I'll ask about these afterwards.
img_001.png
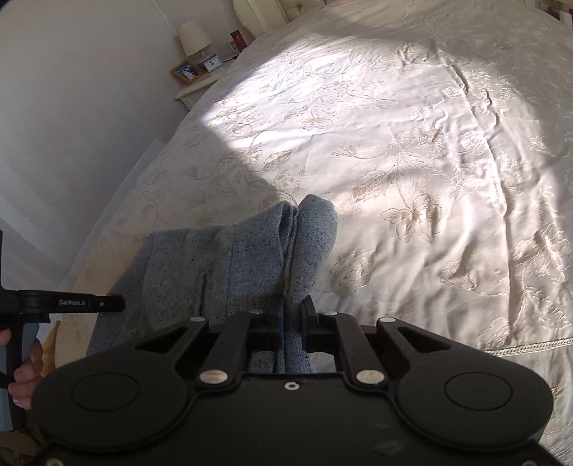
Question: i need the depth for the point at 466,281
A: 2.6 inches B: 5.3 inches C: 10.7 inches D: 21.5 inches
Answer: C: 10.7 inches

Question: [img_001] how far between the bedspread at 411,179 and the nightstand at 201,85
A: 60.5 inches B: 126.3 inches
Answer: A: 60.5 inches

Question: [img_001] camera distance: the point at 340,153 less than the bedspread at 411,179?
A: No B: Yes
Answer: A: No

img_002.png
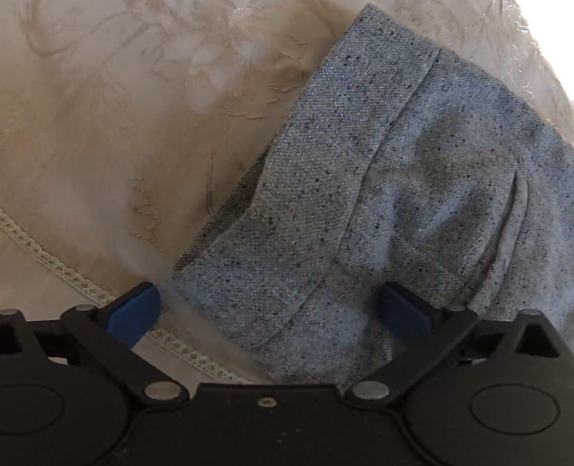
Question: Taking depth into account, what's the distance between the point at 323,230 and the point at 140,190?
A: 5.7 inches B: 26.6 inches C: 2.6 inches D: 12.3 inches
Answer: C: 2.6 inches

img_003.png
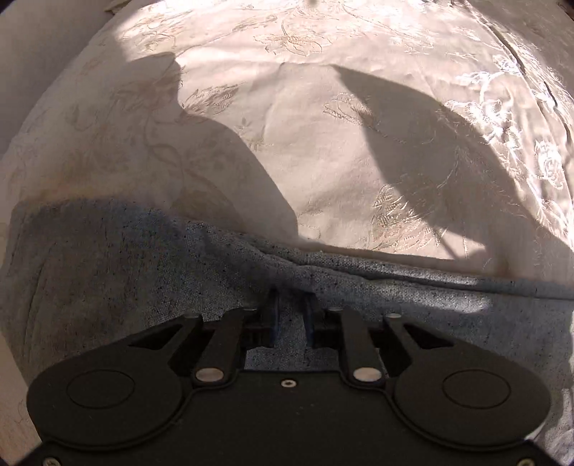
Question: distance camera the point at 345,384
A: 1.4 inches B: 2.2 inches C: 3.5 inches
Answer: B: 2.2 inches

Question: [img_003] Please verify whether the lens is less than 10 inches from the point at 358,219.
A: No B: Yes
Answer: B: Yes

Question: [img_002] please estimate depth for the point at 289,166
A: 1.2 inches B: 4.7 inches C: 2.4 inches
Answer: B: 4.7 inches

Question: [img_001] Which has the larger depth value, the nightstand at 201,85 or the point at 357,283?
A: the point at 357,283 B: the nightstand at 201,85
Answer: B: the nightstand at 201,85

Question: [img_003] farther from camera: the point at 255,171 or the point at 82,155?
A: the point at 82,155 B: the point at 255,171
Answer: A: the point at 82,155

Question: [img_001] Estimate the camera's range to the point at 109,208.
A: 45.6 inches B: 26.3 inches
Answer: A: 45.6 inches

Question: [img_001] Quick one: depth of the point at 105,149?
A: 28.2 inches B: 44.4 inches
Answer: B: 44.4 inches

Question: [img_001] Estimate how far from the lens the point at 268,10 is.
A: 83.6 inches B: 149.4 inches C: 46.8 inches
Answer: C: 46.8 inches

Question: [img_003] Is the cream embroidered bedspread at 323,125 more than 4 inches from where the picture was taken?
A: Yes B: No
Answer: A: Yes

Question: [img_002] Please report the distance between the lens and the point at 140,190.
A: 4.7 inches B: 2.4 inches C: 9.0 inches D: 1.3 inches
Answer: A: 4.7 inches

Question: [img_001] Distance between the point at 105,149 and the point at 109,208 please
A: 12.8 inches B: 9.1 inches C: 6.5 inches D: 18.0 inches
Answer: A: 12.8 inches

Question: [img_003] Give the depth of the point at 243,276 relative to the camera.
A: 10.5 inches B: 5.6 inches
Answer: B: 5.6 inches

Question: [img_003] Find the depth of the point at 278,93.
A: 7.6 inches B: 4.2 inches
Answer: A: 7.6 inches

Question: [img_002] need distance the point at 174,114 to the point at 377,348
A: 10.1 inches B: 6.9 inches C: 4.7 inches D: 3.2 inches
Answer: C: 4.7 inches

